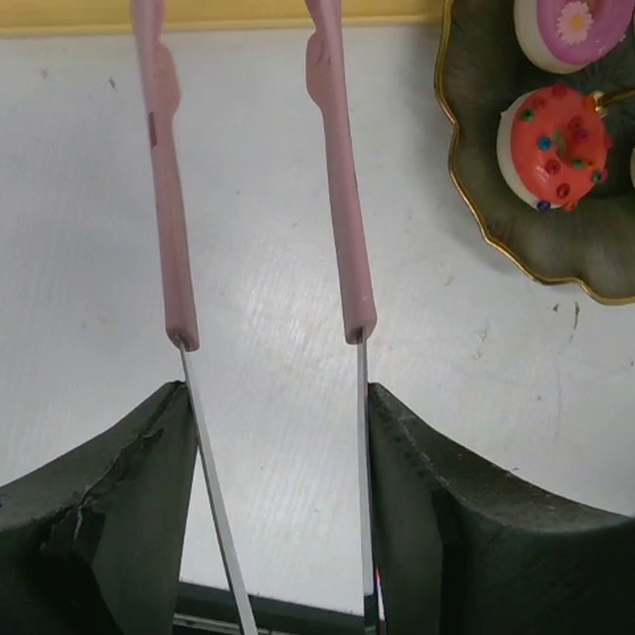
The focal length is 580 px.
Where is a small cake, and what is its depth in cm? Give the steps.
Location: (554, 142)
Edges: (528, 92), (577, 202)
Apparent size = √((577 - 528)² + (202 - 92)²) = 120 px
Actual size ≈ 6.8 cm
Depth = focal length × actual size / apparent size = 580 × 6.8 / 120 = 32.9 cm
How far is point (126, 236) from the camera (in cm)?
32.4
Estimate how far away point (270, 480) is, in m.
0.356
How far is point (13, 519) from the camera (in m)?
0.062
